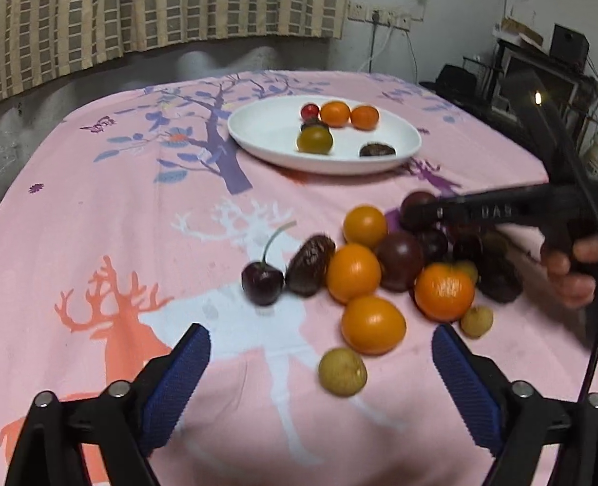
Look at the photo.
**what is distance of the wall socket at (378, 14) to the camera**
0.999 metres

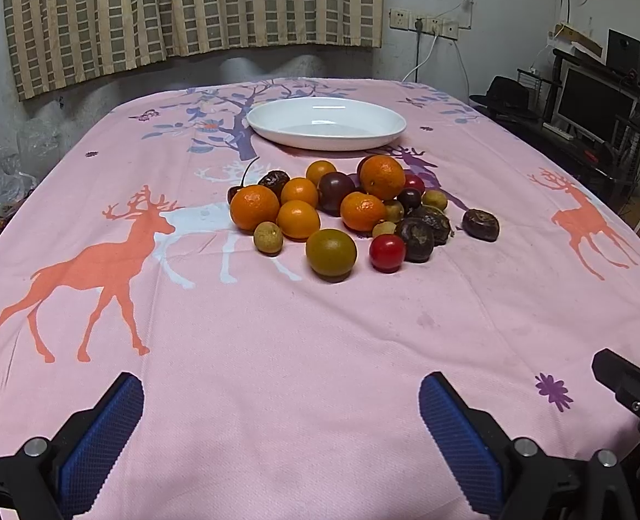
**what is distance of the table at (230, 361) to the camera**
0.201 metres

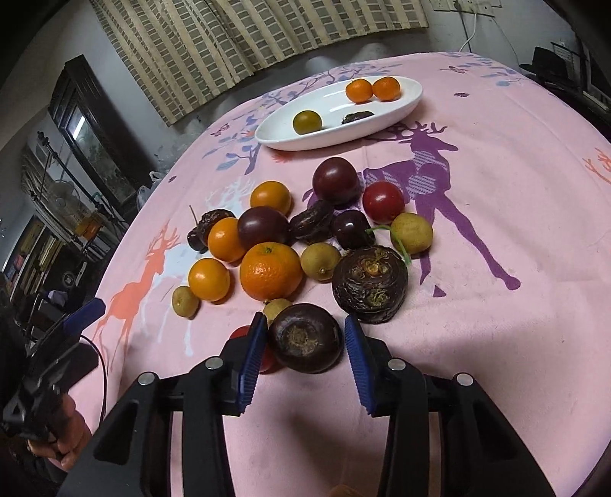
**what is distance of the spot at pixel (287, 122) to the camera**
0.353 metres

